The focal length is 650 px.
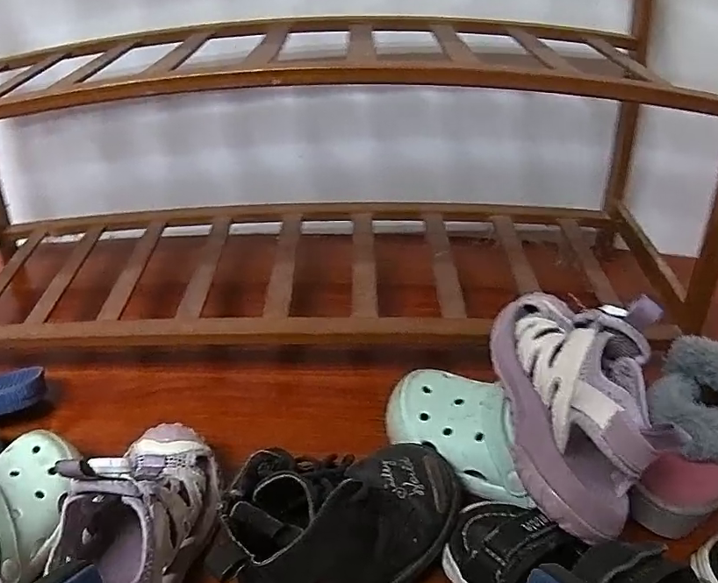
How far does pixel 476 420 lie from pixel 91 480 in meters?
0.241

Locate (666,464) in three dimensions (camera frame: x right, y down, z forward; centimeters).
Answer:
(19.4, 10.0, 36.4)

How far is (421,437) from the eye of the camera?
0.420 metres

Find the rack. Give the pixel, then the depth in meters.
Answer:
(289, 272), 0.564 meters

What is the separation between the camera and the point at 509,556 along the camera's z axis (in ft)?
1.025

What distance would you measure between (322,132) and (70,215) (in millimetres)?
311

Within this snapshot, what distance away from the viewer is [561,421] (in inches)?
12.75

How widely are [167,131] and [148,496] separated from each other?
1.503 feet

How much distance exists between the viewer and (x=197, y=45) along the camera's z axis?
0.496 metres

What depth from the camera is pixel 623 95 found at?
382 mm

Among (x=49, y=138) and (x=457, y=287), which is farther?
(x=49, y=138)

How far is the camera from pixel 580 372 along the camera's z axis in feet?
1.087

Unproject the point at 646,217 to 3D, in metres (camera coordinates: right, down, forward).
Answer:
(0.326, -0.094, 0.692)

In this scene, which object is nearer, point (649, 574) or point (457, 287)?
point (649, 574)

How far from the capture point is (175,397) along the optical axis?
1.639 ft

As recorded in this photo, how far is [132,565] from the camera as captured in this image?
322mm

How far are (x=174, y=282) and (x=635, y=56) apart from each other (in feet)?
1.682

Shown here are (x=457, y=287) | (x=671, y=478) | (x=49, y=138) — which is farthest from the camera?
(x=49, y=138)
